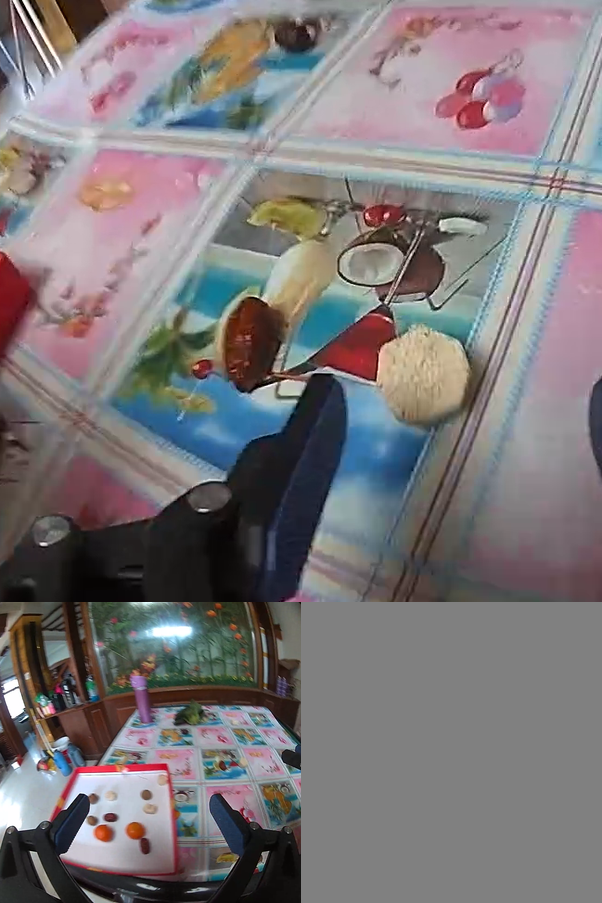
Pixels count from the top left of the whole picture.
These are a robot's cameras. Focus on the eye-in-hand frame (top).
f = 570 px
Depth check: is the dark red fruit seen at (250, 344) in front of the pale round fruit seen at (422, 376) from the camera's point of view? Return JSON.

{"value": false}

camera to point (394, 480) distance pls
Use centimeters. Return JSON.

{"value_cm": 15.7}

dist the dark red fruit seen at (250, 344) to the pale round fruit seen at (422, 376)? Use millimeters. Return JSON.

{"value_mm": 62}

